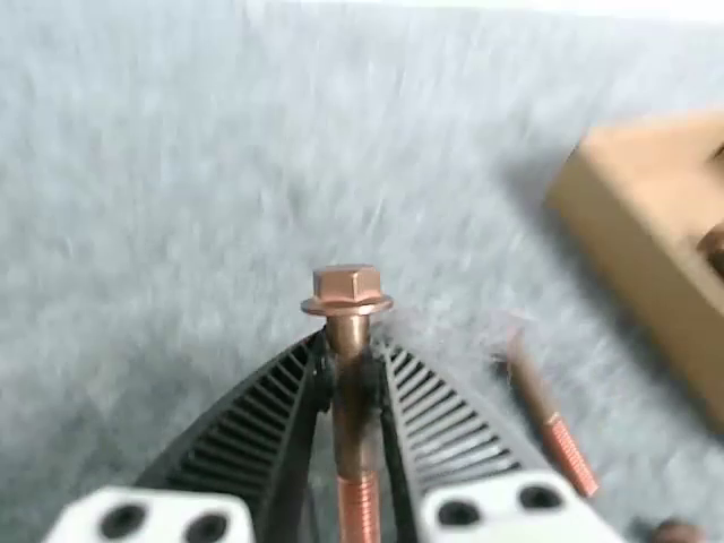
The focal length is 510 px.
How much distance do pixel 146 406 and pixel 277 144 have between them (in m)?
0.143

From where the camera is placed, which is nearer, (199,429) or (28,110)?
(199,429)

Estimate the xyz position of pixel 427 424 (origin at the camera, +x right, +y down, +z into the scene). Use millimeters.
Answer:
(12, 29, 95)

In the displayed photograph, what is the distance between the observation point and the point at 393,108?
0.969 feet

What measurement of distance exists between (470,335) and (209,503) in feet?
0.523

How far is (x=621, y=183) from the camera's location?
23.3cm

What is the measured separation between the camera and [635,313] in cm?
23.7

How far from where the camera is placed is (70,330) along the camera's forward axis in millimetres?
184

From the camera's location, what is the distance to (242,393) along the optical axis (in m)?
0.107

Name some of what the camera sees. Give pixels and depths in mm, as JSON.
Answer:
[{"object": "box", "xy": [656, 238], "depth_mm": 218}, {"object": "copper bolt", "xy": [347, 289], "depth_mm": 132}]

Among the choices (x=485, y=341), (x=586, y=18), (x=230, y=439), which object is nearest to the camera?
(x=230, y=439)

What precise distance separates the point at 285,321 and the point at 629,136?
7.66 inches

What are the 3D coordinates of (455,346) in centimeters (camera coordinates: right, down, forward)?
(3.9, 3.2, 21.4)

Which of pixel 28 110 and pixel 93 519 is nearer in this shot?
pixel 93 519

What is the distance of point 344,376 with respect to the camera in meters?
0.126

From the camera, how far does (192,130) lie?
253mm

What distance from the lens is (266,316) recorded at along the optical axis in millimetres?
203

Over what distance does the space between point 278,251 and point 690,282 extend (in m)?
0.171
